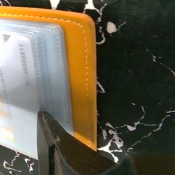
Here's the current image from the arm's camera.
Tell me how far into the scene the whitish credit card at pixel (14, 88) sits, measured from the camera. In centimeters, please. around 14.6 cm
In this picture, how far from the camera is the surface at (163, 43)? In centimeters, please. around 11.1 cm
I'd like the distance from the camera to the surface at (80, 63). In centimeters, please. around 12.4 cm
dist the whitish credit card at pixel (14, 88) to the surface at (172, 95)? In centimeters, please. around 7.7 cm
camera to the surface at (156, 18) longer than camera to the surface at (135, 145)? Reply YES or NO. NO
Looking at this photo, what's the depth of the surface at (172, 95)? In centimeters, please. around 12.2 cm
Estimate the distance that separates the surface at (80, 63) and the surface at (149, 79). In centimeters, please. around 2.9 cm
